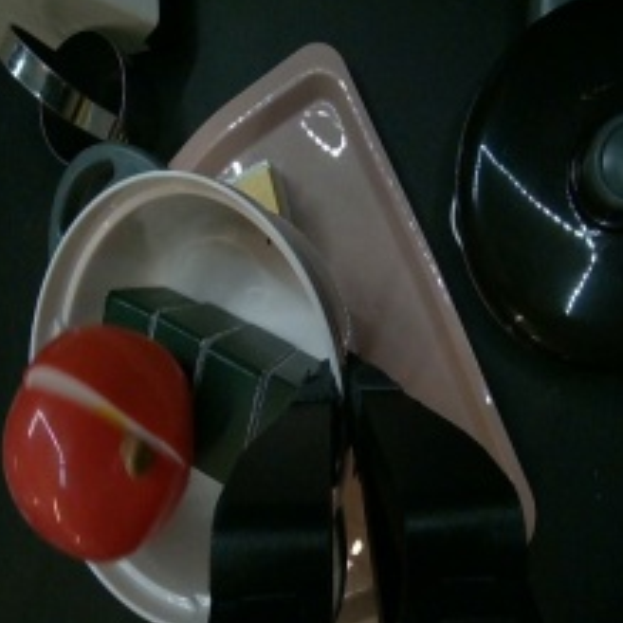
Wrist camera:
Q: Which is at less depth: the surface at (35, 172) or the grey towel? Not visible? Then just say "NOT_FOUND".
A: NOT_FOUND
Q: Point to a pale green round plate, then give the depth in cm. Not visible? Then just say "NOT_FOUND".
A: NOT_FOUND
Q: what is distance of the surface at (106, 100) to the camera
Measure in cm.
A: 27.4 centimetres
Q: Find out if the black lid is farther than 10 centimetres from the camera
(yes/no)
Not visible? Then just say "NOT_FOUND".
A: Yes
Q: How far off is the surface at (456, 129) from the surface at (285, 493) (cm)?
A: 19.6 centimetres
